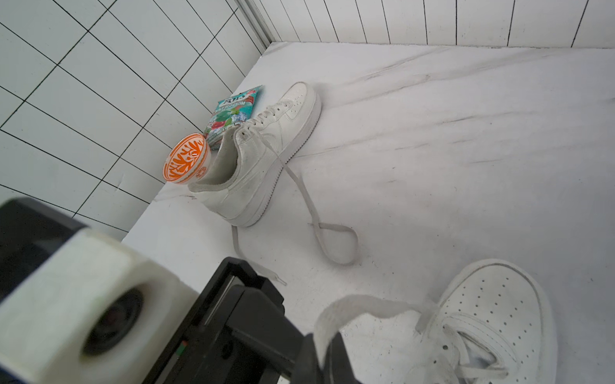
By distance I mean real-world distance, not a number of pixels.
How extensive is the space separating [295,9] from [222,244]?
0.53 metres

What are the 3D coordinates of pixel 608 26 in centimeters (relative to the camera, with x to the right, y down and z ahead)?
(37.2, -19.1, 30.5)

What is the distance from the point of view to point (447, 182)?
1.070ft

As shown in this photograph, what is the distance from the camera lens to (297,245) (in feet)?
1.29

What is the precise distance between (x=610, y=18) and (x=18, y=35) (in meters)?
0.88

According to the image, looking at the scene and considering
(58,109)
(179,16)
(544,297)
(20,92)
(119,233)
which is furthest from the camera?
(119,233)

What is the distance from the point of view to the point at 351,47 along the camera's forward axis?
0.56 metres

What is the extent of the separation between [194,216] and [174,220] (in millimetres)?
61

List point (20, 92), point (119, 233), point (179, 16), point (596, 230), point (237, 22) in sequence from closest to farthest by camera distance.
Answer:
point (596, 230)
point (20, 92)
point (179, 16)
point (119, 233)
point (237, 22)

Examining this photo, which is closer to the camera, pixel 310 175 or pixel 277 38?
pixel 310 175

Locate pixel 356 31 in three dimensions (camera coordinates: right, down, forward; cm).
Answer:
(10.6, -32.2, 56.2)

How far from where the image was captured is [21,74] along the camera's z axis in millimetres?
491

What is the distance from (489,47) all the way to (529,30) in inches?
2.13

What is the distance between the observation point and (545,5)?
0.33 m

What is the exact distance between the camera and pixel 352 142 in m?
0.43

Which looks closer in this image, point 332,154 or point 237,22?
point 332,154

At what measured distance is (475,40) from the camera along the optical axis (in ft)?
1.38

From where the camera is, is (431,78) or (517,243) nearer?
(517,243)

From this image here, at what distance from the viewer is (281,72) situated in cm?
64.8

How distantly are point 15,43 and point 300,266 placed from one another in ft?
1.97

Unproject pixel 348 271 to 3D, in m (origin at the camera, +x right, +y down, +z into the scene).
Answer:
(0.054, 0.097, 0.337)

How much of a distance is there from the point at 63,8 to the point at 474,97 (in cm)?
71.8

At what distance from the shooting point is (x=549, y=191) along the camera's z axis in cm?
26.7
